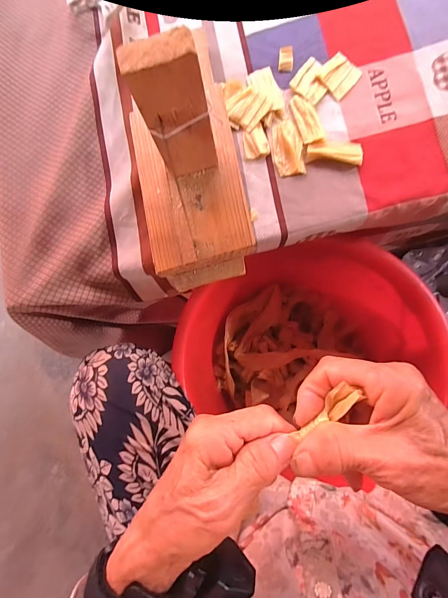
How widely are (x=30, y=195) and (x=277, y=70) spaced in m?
0.281

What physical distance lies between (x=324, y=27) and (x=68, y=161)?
0.974 feet

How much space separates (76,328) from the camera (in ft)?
1.260

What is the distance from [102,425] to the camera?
297mm

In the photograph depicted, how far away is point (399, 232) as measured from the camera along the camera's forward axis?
0.447 metres

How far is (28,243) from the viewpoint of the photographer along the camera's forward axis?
304mm

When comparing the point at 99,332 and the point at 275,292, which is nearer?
the point at 99,332

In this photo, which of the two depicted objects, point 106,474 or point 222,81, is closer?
point 106,474

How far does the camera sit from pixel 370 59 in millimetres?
314

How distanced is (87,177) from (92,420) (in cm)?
24.2

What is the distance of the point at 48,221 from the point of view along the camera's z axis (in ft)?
1.016

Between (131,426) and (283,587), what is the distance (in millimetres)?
174

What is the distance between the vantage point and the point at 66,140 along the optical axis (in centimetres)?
32.0

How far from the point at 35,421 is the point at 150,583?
62.8 centimetres

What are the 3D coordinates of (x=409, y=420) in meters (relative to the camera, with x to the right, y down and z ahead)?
(0.097, 0.063, 0.165)

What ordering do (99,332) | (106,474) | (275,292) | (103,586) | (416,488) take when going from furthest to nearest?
1. (275,292)
2. (99,332)
3. (106,474)
4. (103,586)
5. (416,488)

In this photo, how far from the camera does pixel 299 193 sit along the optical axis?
0.994ft

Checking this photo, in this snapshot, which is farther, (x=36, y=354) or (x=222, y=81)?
(x=36, y=354)

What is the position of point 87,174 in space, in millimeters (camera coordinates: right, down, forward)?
(-142, -129, 328)

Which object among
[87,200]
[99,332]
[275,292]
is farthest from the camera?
[275,292]

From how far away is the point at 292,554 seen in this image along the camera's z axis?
259mm

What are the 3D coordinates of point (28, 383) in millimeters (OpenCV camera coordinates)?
(-436, 187, 702)

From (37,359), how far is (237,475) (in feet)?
2.229
